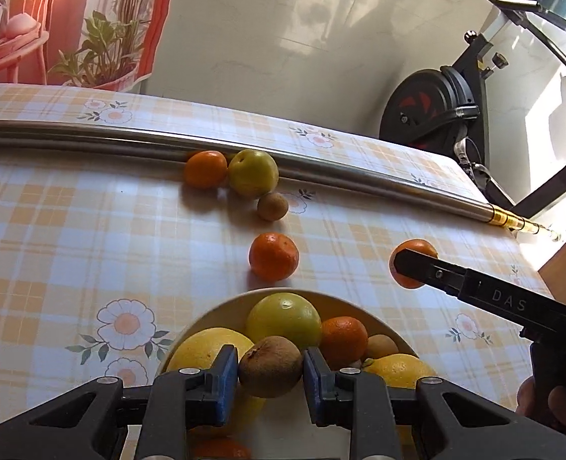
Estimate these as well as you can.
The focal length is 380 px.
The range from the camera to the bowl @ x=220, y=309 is 22.6 cm.
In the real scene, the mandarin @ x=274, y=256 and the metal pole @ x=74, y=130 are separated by 22.3 cm, point to point.
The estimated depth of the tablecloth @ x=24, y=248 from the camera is 23.1 cm.
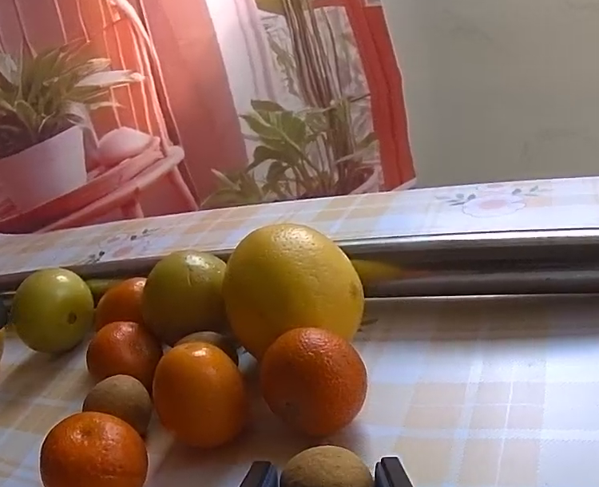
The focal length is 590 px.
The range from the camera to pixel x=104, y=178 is 83.4 cm.
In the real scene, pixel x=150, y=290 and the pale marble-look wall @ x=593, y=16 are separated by 118.5 cm, point to point.
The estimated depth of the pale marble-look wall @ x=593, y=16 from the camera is 108.8 cm.
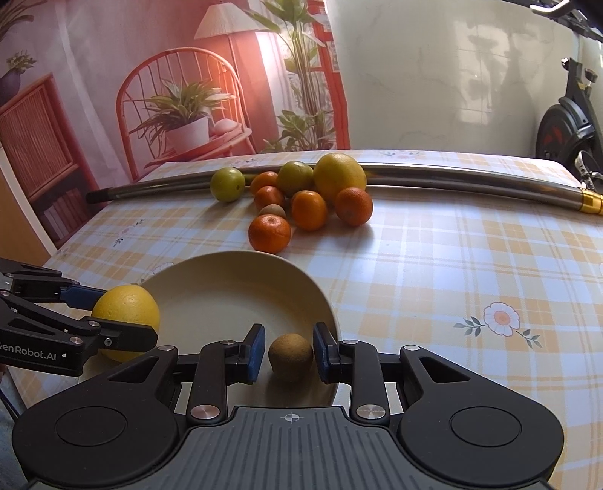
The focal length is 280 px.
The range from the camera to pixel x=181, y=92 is 67.4 cm.
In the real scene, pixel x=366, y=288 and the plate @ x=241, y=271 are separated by 10.1 cm, point to point.
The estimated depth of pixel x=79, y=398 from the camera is 5.1 cm.
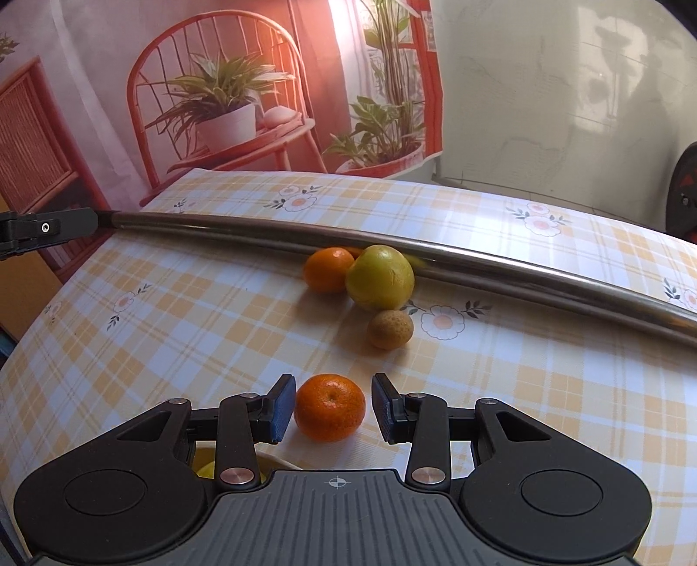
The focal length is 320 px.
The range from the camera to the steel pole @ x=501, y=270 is 20.6 cm.
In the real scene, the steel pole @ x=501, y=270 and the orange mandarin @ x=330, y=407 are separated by 14.8 cm, point to point.
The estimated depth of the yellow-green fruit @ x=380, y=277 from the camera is 20.6 cm.
